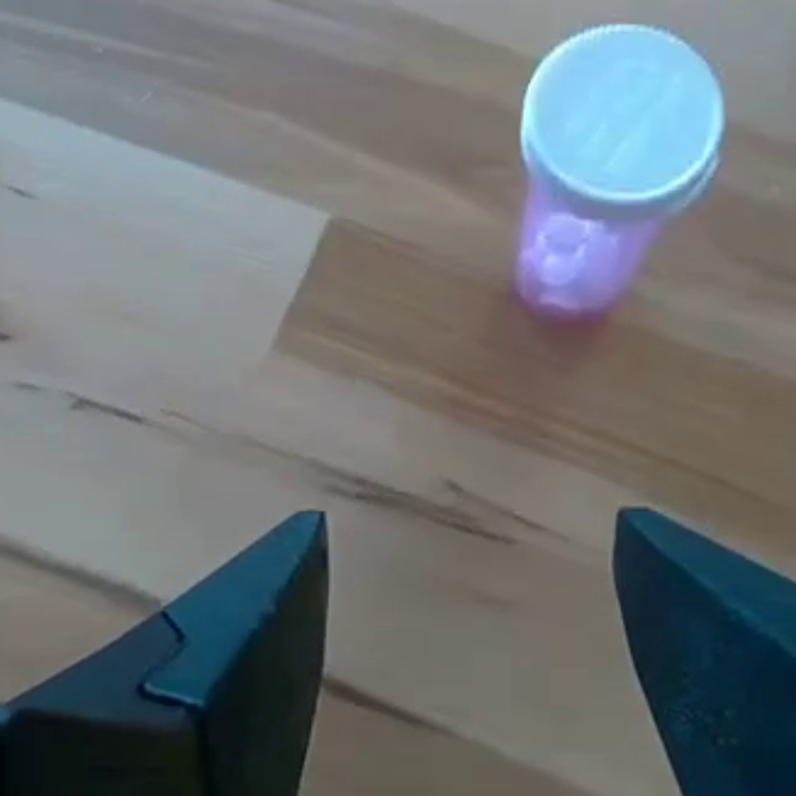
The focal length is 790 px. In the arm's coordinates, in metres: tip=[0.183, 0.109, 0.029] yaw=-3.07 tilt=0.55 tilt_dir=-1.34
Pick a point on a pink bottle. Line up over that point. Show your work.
Pink bottle: pixel (612, 171)
Where the gripper would land: (488, 543)
Offset right in the picture ≈ 0.017 m
Offset up in the picture ≈ 0.048 m
Picture right, in the arm's axes = (cos(yaw), sin(yaw)) = (cos(-3.07), sin(-3.07)) = (-0.997, -0.072)
Picture up, in the arm's axes = (-sin(yaw), cos(yaw)) = (0.072, -0.997)
Move = offset right × picture right + offset up × picture up = 0.017 × (-0.997, -0.072) + 0.048 × (0.072, -0.997) = (-0.013, -0.049) m
Goal = tip + move = (0.183, 0.109) + (-0.013, -0.049) = (0.170, 0.060) m
Distance to move = √((-0.013)² + (-0.049)²) = 0.051 m
Lined up before moving (within 0.02 m)? 0.051 ≥ 0.02, so no
